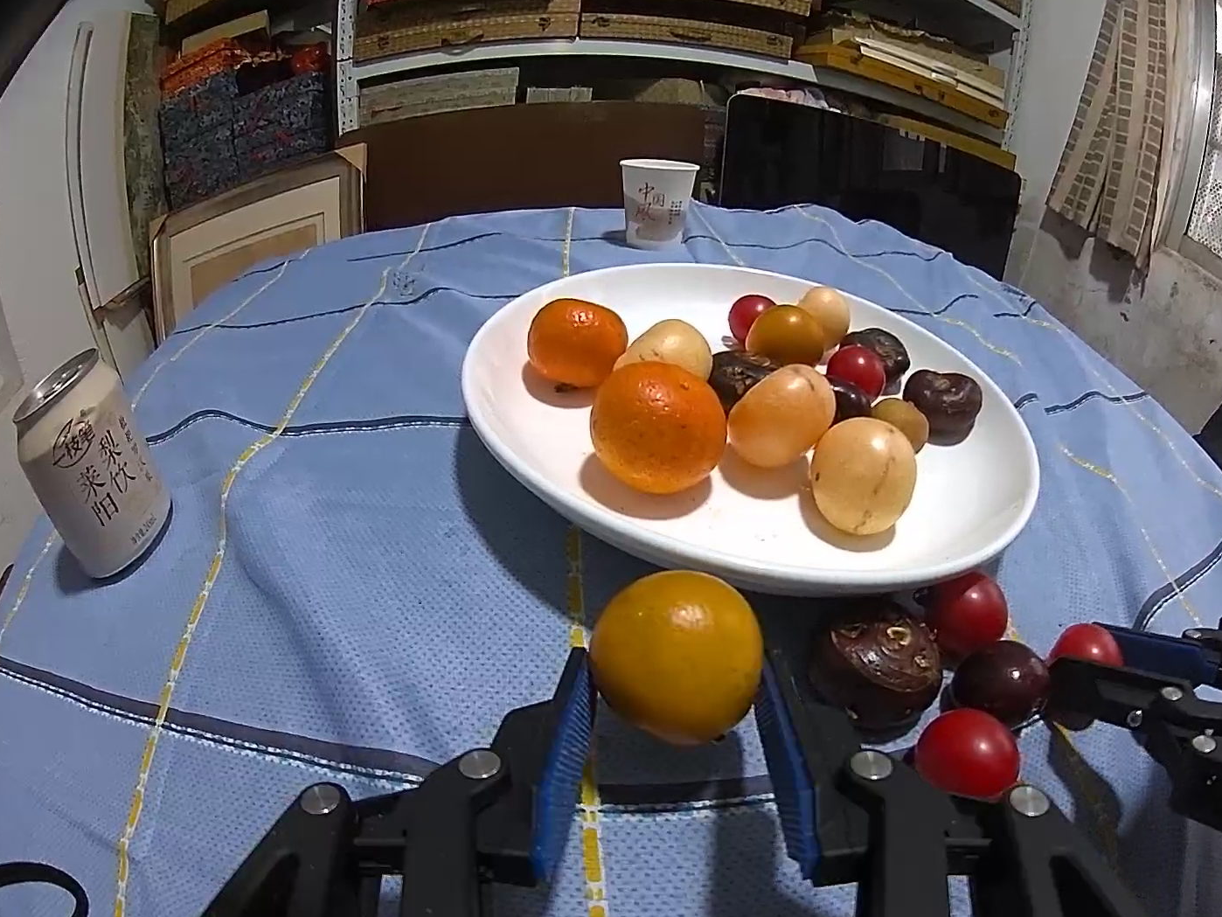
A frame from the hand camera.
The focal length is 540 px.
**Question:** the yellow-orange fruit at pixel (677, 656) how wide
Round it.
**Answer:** Roughly 4 centimetres.

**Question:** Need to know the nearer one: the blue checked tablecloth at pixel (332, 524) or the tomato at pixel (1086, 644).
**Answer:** The tomato.

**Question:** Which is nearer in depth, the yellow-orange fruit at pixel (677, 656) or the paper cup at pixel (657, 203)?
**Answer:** The yellow-orange fruit.

